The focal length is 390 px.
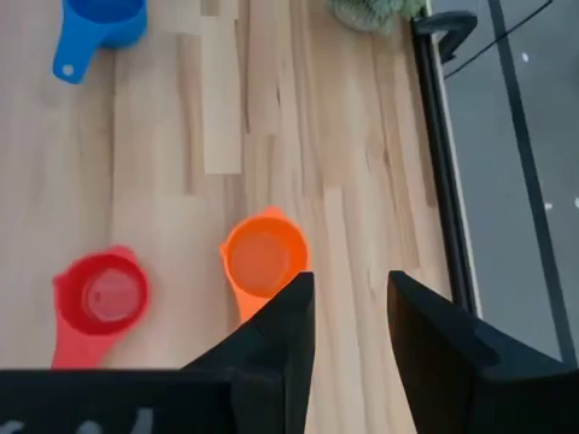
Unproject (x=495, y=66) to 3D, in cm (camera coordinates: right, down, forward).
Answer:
(98.1, -71.6, 178.3)

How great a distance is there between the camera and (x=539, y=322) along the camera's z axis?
4.904ft

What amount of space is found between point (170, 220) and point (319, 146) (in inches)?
7.69

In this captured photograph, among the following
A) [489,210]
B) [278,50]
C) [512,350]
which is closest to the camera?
[512,350]

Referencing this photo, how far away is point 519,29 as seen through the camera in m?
1.884

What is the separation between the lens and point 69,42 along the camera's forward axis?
40.4cm

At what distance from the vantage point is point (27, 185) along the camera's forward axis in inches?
15.96

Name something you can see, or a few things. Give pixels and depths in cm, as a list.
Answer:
- blue cup [103, 22]: 44.8 cm

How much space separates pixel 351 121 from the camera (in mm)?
501

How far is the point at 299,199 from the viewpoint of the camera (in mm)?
462

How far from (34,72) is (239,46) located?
8.88 inches

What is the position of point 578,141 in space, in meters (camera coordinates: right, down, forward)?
(1.399, -0.366, 1.776)

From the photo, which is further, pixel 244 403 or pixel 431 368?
pixel 431 368

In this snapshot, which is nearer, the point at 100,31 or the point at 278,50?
the point at 100,31

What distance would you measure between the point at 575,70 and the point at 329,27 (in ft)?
6.686

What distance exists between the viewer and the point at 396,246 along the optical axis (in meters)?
0.474

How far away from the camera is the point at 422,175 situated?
0.506 metres

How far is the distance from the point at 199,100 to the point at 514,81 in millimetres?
1845
